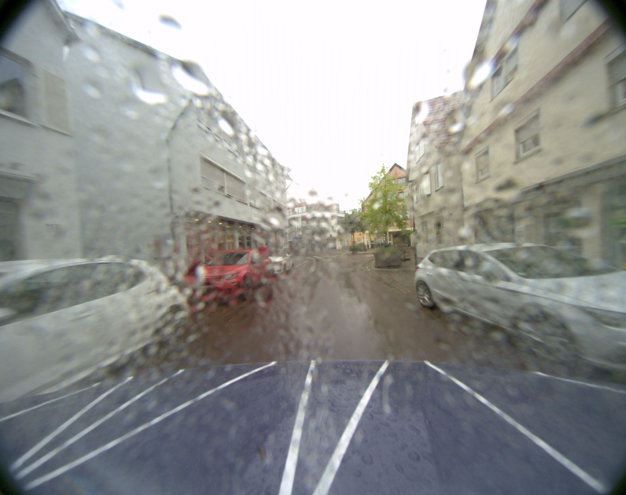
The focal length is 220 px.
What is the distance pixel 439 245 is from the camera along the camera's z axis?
14.9m

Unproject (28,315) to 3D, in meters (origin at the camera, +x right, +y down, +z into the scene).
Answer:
(-3.53, 0.81, 2.72)

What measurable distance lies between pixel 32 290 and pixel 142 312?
1.16 m

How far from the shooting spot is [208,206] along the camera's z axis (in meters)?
10.2

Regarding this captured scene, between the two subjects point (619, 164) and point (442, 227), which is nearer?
point (619, 164)

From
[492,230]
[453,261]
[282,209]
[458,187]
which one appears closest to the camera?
[453,261]

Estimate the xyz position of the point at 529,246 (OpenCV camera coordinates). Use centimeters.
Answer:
(729, -12, 745)

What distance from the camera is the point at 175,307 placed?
12.2ft

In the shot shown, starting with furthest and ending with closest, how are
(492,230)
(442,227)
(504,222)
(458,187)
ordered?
(442,227) > (458,187) > (492,230) > (504,222)

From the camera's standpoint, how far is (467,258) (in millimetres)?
4041

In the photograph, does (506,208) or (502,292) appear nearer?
(502,292)

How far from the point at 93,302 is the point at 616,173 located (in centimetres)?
946

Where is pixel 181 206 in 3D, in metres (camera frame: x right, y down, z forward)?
(-5.71, -1.86, 9.49)

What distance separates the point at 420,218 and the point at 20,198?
67.0 feet

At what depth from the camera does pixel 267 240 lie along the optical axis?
20.6m

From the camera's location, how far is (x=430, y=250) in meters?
16.2

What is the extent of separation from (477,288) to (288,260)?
10.4 metres

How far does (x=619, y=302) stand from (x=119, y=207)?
14463mm

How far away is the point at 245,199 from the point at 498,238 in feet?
45.6

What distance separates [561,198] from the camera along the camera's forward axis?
21.1 feet

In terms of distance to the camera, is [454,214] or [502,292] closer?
[502,292]

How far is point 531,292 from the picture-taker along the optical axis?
285 cm

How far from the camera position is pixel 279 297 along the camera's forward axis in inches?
298
